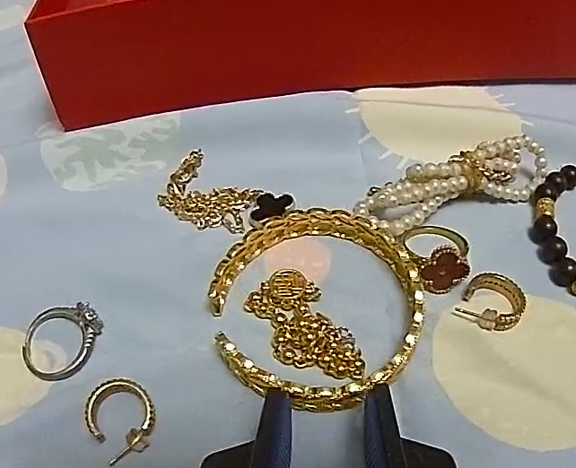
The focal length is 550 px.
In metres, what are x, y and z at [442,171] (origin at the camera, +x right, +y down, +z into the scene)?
(0.047, -0.020, 0.166)

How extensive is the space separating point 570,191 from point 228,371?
0.423ft

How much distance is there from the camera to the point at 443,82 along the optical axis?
212 millimetres

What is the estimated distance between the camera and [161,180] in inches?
7.08

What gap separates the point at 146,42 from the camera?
7.04 inches

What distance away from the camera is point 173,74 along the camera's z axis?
19.1cm

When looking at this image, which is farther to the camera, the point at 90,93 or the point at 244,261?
the point at 90,93

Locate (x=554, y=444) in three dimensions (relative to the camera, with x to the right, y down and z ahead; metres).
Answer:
(0.064, 0.051, 0.117)

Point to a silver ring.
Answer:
[60, 340]

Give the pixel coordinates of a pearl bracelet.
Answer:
(455,187)

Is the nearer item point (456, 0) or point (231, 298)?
point (231, 298)

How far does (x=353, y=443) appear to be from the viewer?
12.1 cm

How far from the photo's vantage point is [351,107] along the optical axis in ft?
0.641

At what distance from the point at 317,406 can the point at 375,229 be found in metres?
0.057

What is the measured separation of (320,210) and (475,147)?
0.192 feet

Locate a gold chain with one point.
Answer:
(307, 335)

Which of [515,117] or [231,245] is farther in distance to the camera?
[515,117]

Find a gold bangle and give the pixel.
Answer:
(320, 225)

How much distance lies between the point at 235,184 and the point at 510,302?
0.301 ft

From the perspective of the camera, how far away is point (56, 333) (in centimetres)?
14.2

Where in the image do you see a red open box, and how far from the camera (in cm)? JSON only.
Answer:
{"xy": [329, 44], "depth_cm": 19.0}

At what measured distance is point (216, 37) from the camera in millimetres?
182
